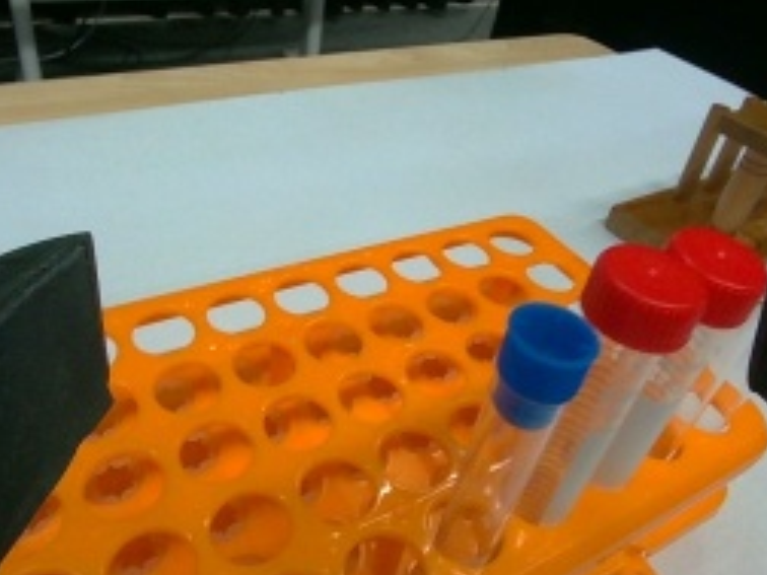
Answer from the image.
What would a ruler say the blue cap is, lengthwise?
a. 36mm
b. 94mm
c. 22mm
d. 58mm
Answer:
c. 22mm
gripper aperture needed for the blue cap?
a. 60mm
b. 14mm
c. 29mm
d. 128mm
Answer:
b. 14mm
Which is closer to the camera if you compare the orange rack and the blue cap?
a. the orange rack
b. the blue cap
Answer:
b. the blue cap
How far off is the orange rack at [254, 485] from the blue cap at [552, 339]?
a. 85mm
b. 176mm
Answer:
a. 85mm
